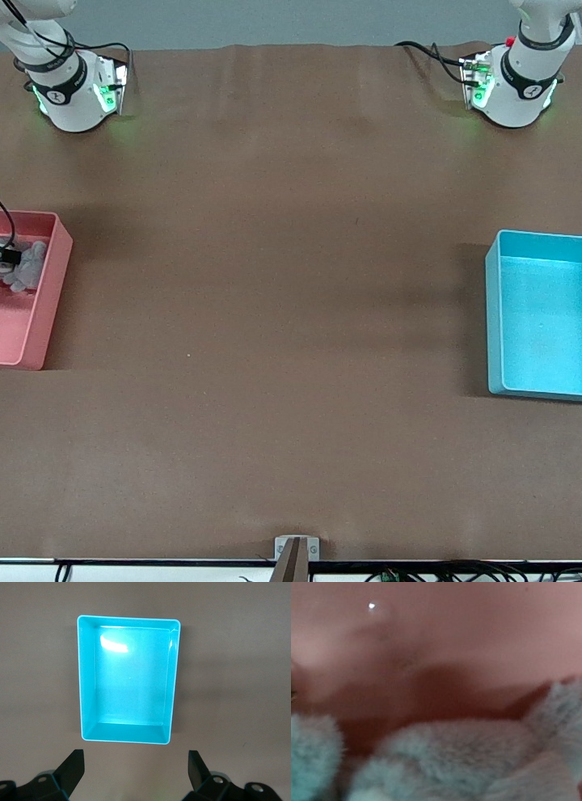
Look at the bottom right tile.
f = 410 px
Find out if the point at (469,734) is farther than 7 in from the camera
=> No.
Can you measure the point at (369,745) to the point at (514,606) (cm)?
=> 7.7
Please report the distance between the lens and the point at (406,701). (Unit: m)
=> 0.154
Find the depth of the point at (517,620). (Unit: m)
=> 0.135
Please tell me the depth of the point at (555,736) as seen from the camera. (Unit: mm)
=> 131
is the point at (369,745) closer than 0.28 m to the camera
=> Yes.
